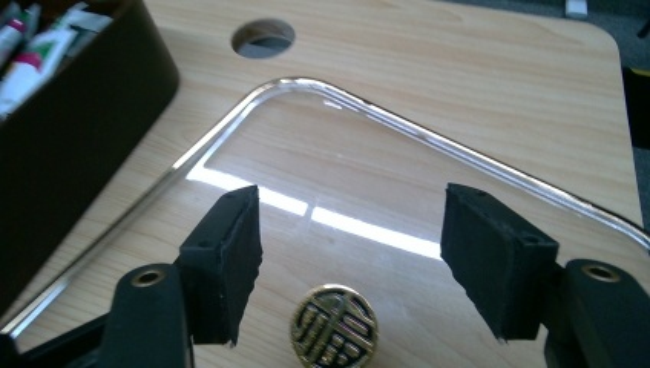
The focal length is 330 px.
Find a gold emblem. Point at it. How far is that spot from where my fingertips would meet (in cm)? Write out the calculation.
Where the fingertips would meet: at (350, 203), depth ~ 11.2 cm
Gold emblem: at (334, 322), depth ~ 12.2 cm
Ahead = object depth - fingertip depth = 12.2 - 11.2 = 1.0 cm
Right of the fingertips ~ -0.5 cm
Down from the fingertips ~ 4.4 cm
Distance = sqrt(ahead**2 + right**2 + down**2) = sqrt(1.0**2 + (-0.5)**2 + 4.4**2) = 4.5 cm
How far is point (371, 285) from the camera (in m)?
0.159
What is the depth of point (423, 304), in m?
0.154
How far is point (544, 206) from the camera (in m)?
0.177
